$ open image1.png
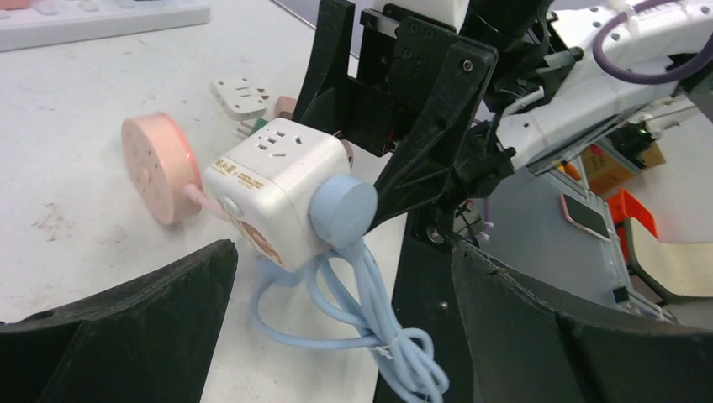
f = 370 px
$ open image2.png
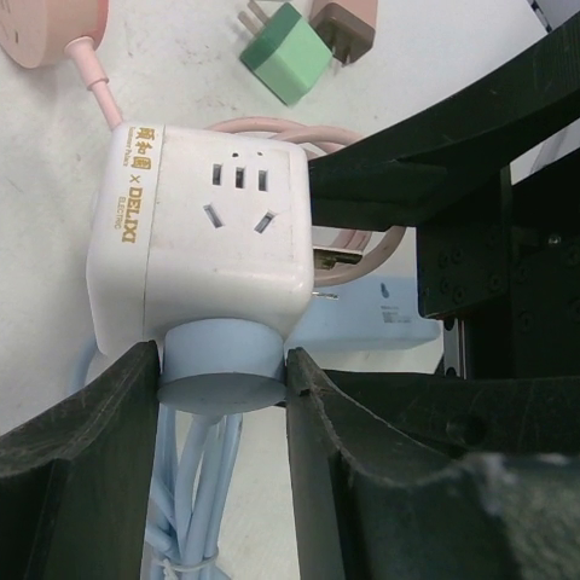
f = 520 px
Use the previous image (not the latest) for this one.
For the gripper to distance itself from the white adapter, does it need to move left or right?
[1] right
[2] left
1
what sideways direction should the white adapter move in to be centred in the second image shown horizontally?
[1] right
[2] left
1
